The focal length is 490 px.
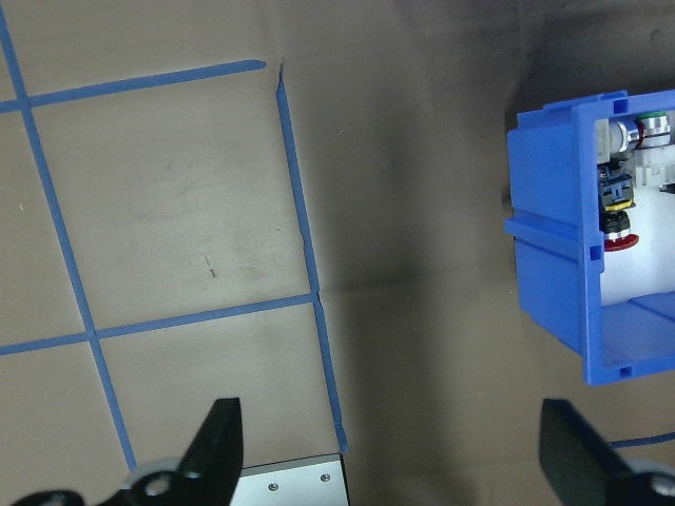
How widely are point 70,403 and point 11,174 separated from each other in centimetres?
25.1

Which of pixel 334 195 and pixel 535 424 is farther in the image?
pixel 535 424

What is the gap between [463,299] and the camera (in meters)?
0.528

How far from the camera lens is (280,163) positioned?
1.594ft

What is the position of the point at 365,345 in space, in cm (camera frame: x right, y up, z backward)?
(2.6, -10.1, -53.6)

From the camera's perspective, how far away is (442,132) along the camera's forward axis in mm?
485

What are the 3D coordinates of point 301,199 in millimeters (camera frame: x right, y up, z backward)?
(-41, 55, -495)

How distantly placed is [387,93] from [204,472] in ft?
1.398

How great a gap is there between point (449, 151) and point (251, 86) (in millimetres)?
204

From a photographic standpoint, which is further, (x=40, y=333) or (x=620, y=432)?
(x=620, y=432)

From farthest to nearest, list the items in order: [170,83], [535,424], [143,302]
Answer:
[535,424]
[143,302]
[170,83]

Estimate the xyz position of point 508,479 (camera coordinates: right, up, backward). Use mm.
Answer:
(200, -270, -584)

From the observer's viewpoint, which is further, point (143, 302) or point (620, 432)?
point (620, 432)

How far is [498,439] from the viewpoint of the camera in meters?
0.570

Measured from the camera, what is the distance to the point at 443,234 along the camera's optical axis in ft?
1.673

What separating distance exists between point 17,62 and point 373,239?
0.378 m

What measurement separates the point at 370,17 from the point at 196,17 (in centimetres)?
16.2

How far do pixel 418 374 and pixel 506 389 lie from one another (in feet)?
0.342

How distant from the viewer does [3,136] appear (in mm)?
467

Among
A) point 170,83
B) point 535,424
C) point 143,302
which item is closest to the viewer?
point 170,83

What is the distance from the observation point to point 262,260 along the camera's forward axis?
0.508 metres

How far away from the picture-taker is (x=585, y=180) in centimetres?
35.0

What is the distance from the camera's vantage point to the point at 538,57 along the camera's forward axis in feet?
1.551
